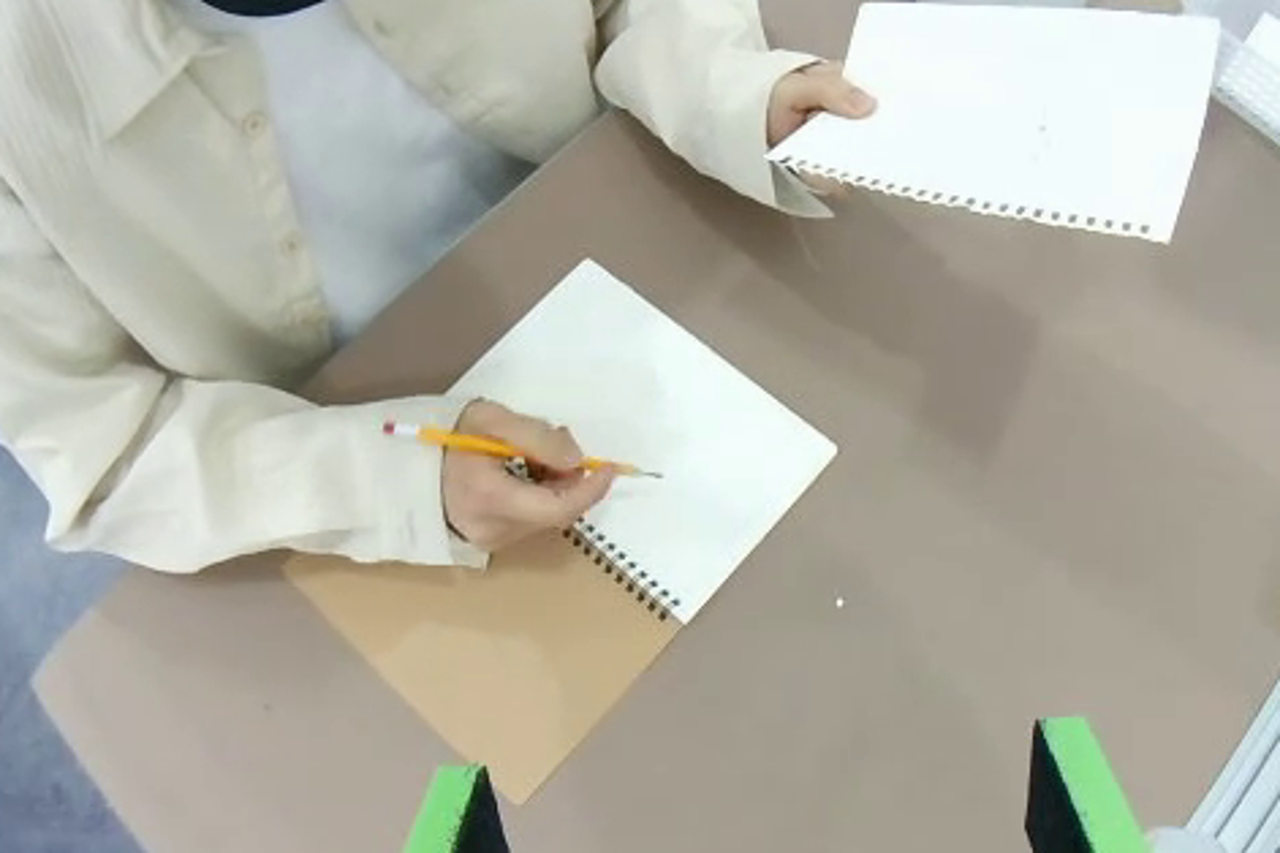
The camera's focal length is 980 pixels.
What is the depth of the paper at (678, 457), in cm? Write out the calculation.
Real size ≈ 20.5 cm
Edge pixels: (529, 316), (762, 537)
Size in the image = sqrt((762 - 529)^2 + (537 - 316)^2) = 321 px
Distance from the camera = focal length * real size / size in the image = 980 * 20.5 / 321 = 62.6 cm
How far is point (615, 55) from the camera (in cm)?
63.7
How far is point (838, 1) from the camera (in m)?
0.707
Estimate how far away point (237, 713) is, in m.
0.546
